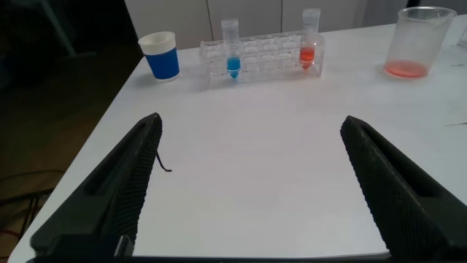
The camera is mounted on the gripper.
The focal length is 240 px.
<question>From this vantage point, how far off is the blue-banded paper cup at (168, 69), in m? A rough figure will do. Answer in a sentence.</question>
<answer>Along the camera's viewing axis, the blue-banded paper cup at (168, 69) is 0.52 meters out.</answer>
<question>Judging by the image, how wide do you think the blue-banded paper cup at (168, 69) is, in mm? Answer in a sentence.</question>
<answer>A grasp on the blue-banded paper cup at (168, 69) requires a jaw opening of about 63 millimeters.</answer>
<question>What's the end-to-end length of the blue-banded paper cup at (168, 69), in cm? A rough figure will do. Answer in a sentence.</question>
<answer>In the real world, the longest dimension of the blue-banded paper cup at (168, 69) is about 11 centimeters.</answer>
